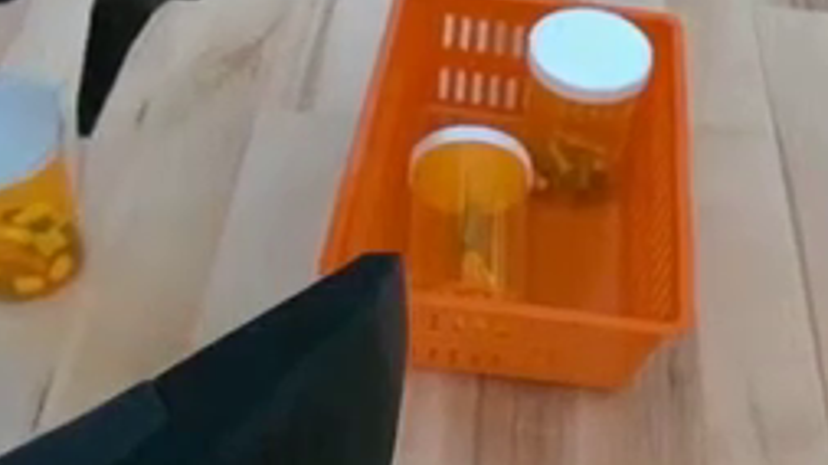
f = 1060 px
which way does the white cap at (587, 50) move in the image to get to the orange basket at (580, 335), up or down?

down

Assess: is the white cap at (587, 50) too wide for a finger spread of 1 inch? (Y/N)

Y

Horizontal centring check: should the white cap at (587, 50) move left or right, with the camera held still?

left

